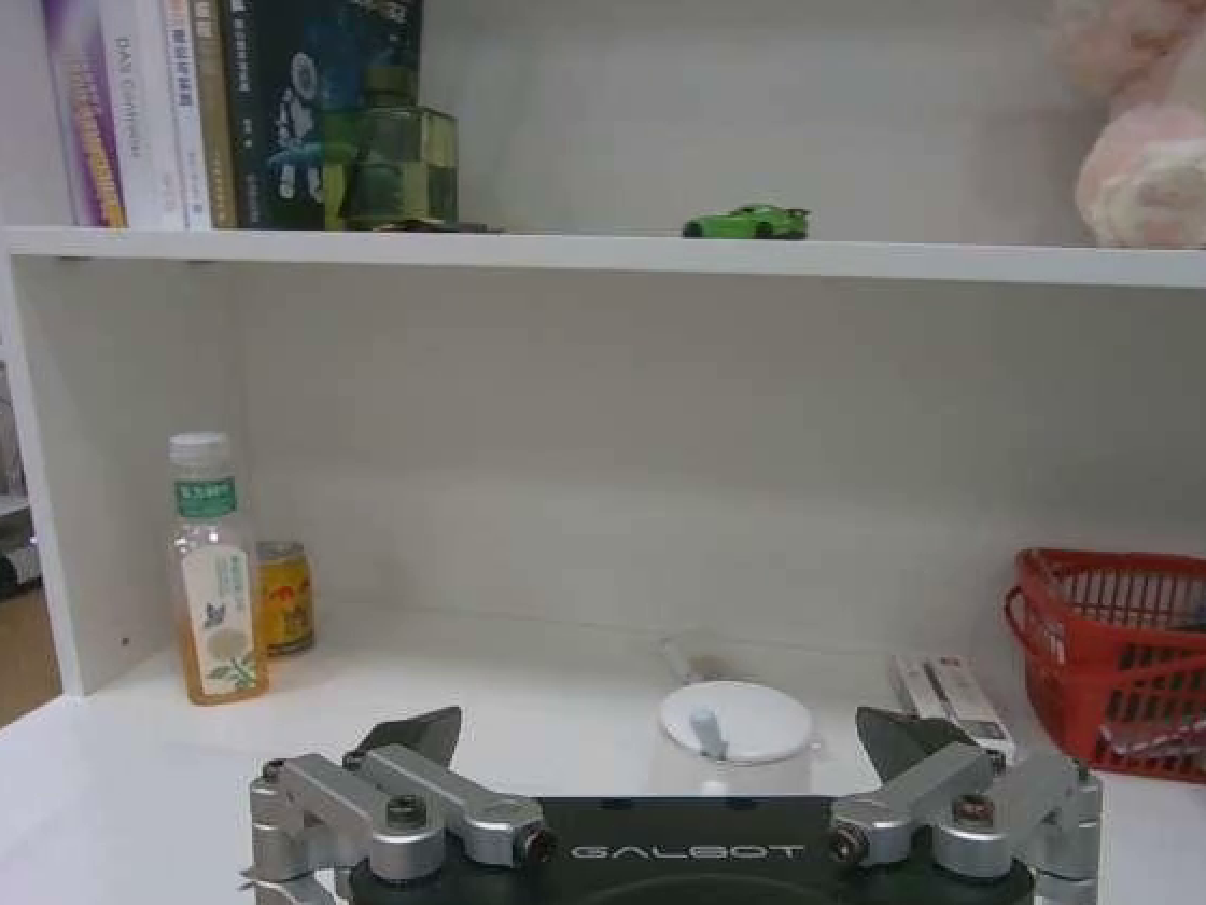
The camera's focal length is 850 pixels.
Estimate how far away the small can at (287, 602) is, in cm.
74.1
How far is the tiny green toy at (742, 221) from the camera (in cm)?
55.0
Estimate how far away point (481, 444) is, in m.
0.787
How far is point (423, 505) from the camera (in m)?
0.816
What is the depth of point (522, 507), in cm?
79.7
